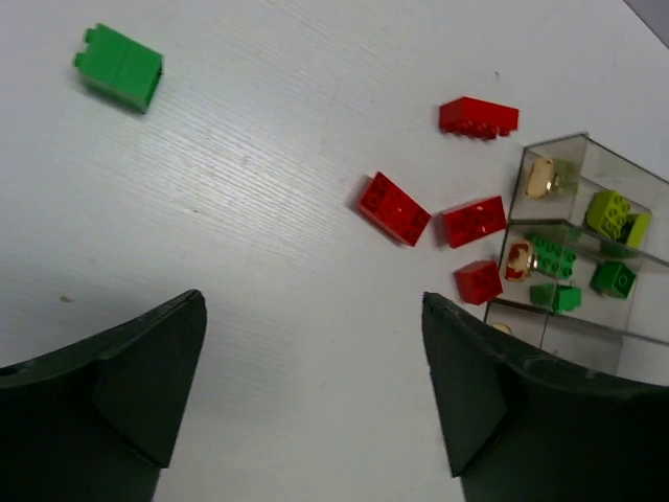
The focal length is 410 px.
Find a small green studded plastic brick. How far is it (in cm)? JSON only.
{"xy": [117, 67], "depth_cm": 24.1}
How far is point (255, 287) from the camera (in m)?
0.314
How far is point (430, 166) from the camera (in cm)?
36.7
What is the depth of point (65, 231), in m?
0.264
